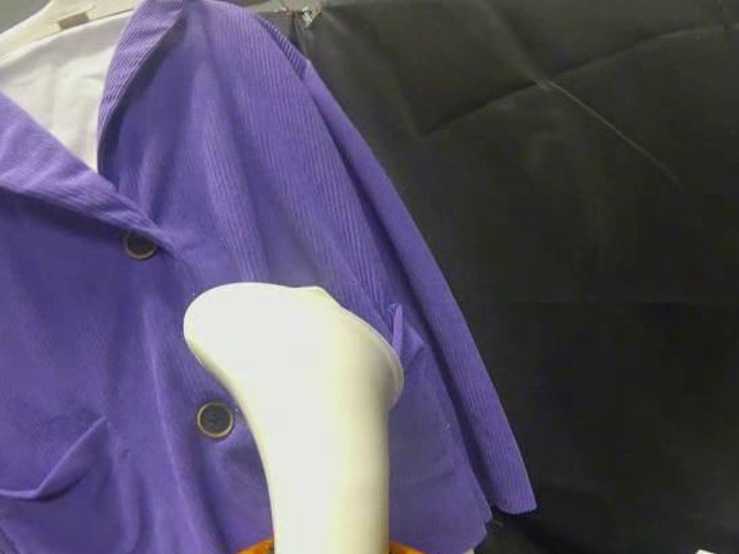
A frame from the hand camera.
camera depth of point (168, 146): 27.7 centimeters
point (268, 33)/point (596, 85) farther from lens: point (596, 85)
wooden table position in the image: not in frame
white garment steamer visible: true
